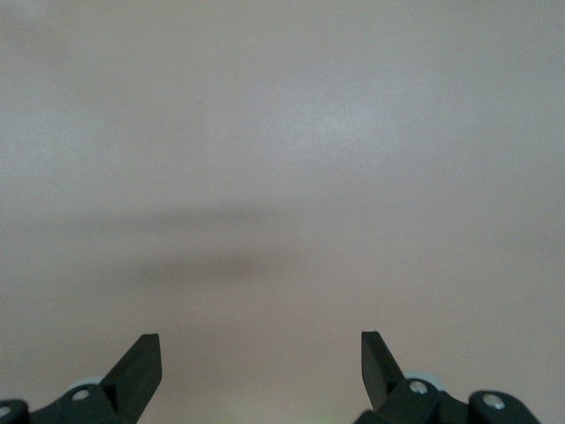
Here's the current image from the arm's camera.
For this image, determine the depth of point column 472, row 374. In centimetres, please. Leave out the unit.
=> 65.6
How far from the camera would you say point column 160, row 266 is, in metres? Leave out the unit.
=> 0.624
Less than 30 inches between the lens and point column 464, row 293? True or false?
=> true
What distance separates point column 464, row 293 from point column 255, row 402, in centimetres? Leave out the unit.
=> 45.2
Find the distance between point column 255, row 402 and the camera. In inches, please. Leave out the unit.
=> 26.2
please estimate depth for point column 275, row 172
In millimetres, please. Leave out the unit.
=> 601
